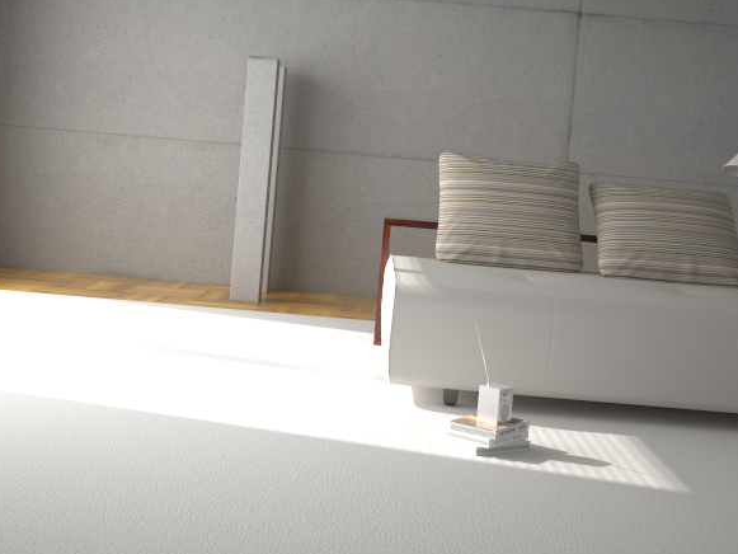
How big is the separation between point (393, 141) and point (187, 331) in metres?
2.94

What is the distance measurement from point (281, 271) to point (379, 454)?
488 centimetres

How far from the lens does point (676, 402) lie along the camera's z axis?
475 centimetres

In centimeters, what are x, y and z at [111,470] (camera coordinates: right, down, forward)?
(-78, 59, 345)

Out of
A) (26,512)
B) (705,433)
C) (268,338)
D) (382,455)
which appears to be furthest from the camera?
(268,338)

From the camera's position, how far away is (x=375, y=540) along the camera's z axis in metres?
3.02

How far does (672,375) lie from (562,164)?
1853 millimetres

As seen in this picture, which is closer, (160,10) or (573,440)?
(573,440)

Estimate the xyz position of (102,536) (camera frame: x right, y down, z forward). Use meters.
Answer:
(-0.67, 0.65, 2.87)

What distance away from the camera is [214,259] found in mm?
8706

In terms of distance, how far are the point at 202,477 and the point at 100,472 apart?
304 mm

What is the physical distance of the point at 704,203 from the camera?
612 centimetres

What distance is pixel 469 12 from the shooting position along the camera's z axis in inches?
335

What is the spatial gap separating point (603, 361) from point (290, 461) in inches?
63.5

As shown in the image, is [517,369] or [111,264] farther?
[111,264]

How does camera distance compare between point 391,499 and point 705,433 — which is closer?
point 391,499

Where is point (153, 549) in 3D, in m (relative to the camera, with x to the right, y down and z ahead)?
(-0.53, 0.67, 2.81)

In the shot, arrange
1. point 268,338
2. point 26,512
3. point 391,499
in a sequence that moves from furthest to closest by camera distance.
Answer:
1. point 268,338
2. point 391,499
3. point 26,512

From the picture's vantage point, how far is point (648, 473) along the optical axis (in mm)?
3973

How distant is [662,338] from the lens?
4715mm

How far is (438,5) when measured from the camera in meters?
8.51

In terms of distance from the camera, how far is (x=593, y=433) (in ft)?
14.9

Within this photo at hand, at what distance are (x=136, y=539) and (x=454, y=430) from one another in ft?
4.97
